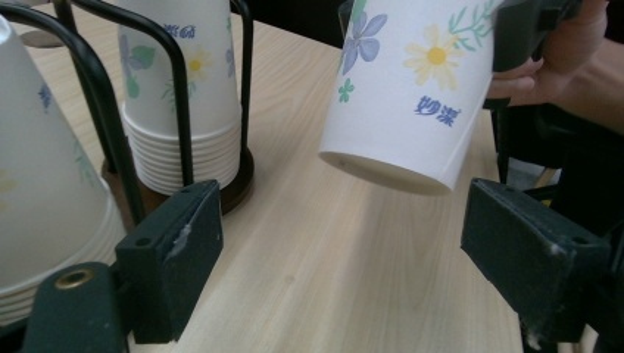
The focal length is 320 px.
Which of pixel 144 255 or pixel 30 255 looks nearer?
pixel 144 255

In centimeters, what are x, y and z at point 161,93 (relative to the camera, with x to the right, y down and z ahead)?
(-7.8, -4.3, 16.6)

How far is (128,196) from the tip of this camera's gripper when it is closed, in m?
0.11

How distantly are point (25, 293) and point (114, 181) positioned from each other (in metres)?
0.11

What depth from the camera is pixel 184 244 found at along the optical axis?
72mm

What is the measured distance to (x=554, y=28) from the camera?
4.82 inches

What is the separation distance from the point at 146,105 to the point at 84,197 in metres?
0.06

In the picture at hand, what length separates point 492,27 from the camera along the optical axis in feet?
0.35

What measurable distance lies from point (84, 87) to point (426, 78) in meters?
0.18

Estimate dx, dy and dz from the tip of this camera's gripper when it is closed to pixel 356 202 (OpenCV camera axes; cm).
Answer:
(2.8, 1.5, 15.3)

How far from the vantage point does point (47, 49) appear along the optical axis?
342 mm

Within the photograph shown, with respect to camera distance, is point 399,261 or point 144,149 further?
point 399,261

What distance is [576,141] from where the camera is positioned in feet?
1.14

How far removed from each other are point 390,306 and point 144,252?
178mm

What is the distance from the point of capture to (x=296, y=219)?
23.9cm

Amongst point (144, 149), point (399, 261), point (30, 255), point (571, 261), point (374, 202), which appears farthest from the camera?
point (374, 202)

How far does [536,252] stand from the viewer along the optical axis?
6.7cm

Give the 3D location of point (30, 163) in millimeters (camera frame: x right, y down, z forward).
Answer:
(-90, -4, 101)

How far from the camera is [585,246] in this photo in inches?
2.37

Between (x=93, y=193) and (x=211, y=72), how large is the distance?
82 millimetres

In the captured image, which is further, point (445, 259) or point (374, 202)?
point (374, 202)

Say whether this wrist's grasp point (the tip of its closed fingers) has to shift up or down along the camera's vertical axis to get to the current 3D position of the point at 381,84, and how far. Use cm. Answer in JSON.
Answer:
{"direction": "up", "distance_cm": 3.9}

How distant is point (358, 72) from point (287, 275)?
0.454 feet

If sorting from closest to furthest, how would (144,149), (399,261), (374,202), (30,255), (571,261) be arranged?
1. (571,261)
2. (30,255)
3. (144,149)
4. (399,261)
5. (374,202)

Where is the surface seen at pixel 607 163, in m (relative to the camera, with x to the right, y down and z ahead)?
(0.321, -0.013, 0.343)

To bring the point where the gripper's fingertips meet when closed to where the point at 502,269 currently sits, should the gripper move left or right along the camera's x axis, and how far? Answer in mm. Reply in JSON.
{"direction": "right", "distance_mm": 37}

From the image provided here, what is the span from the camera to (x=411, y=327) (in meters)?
0.20
